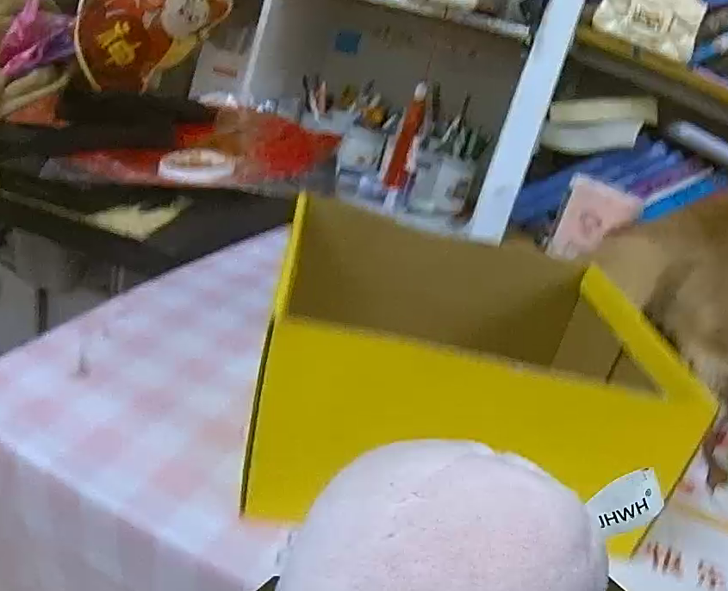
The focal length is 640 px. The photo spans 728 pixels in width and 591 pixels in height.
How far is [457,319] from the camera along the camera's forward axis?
0.509m

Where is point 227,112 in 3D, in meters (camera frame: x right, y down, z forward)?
(-0.199, -0.270, 0.898)

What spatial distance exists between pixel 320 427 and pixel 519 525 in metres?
0.193

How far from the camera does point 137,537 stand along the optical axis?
0.299m

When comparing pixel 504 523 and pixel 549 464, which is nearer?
pixel 504 523

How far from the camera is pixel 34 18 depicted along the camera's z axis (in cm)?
93.3

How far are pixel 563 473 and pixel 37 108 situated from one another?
0.909 meters

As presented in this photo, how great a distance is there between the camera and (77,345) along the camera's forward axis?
0.434 metres

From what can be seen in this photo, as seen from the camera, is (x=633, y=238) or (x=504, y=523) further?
(x=633, y=238)

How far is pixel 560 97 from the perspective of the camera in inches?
32.29

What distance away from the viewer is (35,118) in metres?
0.828

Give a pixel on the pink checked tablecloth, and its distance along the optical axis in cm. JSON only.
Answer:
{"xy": [97, 420], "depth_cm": 36.3}

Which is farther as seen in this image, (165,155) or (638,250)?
(165,155)

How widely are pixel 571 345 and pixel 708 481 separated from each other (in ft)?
0.542

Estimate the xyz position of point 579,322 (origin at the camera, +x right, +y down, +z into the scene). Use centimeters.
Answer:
(17.0, 1.8, 49.3)

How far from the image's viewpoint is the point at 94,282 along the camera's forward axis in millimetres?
1135

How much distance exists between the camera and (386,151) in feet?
3.277

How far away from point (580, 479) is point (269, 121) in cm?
71.7
